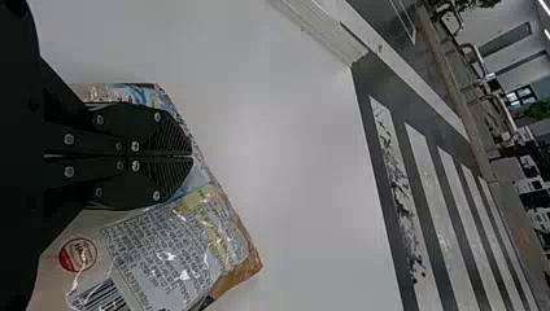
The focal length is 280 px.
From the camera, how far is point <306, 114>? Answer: approximately 39.8 cm
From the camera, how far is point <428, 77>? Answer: approximately 502.6 cm
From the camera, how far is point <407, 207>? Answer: approximately 236.0 cm
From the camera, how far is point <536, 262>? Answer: approximately 514.9 cm
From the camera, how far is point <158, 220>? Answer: approximately 20.6 cm
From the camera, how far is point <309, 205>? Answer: approximately 32.6 cm
